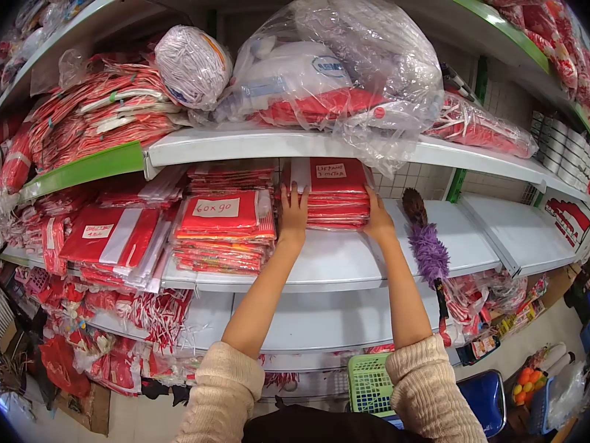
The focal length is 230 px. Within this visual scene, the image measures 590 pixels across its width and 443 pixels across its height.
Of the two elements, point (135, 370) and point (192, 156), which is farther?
point (135, 370)

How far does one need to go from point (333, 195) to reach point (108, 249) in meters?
0.558

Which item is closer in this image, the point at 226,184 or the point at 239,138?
the point at 239,138

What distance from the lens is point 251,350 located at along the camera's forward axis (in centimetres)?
33.3

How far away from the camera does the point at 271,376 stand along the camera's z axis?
3.400ft

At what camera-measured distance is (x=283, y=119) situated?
0.272 m

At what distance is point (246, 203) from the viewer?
0.477 meters

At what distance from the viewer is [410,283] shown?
1.343 ft

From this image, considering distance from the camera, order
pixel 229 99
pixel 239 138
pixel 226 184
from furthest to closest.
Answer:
pixel 226 184, pixel 229 99, pixel 239 138

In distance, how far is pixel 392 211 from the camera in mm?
700

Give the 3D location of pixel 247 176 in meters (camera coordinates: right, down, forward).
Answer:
(-0.115, -0.108, 0.535)

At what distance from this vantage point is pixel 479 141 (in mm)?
319

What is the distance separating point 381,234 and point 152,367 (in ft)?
4.452

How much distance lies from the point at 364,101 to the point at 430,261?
40.5cm

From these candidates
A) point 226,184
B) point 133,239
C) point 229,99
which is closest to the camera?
point 229,99

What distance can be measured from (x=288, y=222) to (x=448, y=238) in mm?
523

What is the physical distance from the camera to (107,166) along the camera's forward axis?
35.2 centimetres

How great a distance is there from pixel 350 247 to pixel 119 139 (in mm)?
549

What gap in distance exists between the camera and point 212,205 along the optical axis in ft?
1.550

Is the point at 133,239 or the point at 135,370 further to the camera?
the point at 135,370

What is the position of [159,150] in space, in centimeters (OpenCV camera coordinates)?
(-19.4, -10.1, 27.1)

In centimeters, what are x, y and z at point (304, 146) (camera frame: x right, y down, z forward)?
(1.2, -9.8, 28.7)

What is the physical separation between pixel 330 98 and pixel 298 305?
0.743 m
